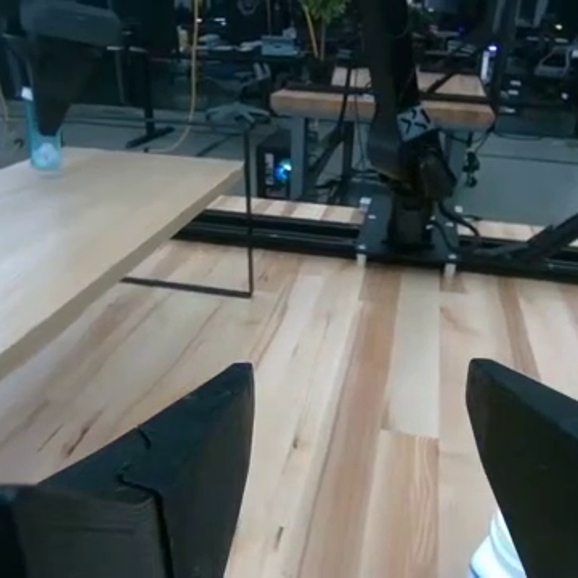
### Of the small pale-blue-capped bottle @ (44, 143) and the white bottle @ (490, 553), how many sit further left in the photo than the white bottle @ (490, 553): none or one?
One.

### Moving the center of a region of interest from the white bottle @ (490, 553) over to the small pale-blue-capped bottle @ (44, 143), is the horizontal move to the right or left?
Left.

